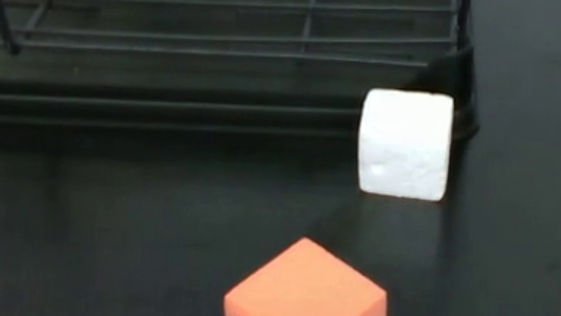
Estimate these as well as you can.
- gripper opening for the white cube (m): 0.04
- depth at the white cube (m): 0.36
